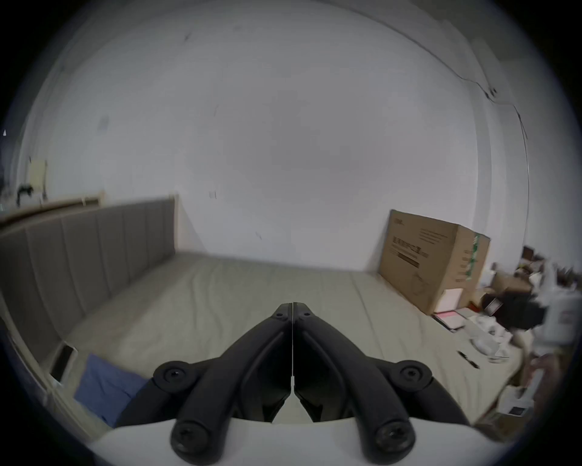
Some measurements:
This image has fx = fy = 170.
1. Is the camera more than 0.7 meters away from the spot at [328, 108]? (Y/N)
Y
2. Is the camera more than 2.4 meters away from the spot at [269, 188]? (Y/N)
N
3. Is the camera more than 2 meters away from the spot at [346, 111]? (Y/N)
N
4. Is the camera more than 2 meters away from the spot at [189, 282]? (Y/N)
N
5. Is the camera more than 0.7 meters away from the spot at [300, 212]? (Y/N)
Y
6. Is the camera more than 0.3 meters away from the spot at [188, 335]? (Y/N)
Y
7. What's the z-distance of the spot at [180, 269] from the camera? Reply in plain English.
The spot at [180, 269] sits 0.813 meters from the camera.
